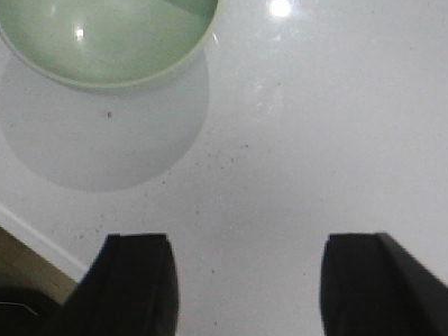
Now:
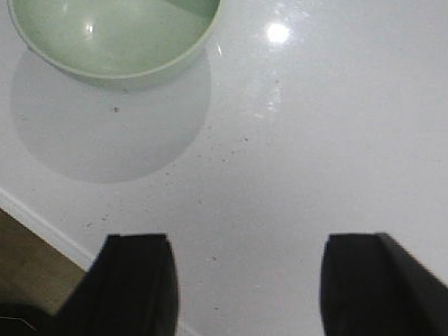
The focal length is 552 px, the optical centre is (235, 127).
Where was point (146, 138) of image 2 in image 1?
[141, 146]
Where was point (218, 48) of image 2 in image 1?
[217, 49]
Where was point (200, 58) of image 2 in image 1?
[198, 61]
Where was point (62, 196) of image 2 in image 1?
[53, 208]
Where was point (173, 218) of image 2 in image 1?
[171, 226]
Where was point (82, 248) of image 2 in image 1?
[75, 260]
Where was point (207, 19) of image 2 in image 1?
[205, 20]
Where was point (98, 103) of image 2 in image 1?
[90, 109]
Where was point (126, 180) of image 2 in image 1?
[120, 191]
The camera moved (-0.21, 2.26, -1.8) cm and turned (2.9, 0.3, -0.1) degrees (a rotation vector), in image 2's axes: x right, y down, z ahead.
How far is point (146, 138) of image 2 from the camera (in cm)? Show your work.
Same point in image 1: (141, 146)
Lens distortion: small
Without the rotation = (141, 146) rotated by (-2.9, -0.3, 0.1) degrees = (138, 174)
Parallax in y = 174 - 138 = 36 px
Pixels from centre = 174 - 127 = 47 px
Depth = (focal length × move down - pixels from centre × move ahead) / parallax = (552 × 2.26 - 47 × (-1.8)) / 36 = (1247.52 - (-84.6)) / 36 = 1332.12 / 36 = 37.0 cm
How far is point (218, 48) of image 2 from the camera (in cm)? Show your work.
Same point in image 1: (217, 49)
Lens distortion: small
Without the rotation = (217, 49) rotated by (-2.9, -0.3, 0.1) degrees = (214, 77)
Parallax in y = 77 - 48 = 29 px
Pixels from centre = 77 - 127 = -50 px
Depth = (focal length × move down - pixels from centre × move ahead) / parallax = (552 × 2.26 - (-50) × (-1.8)) / 29 = (1247.52 - 90) / 29 = 1157.52 / 29 = 39.9 cm
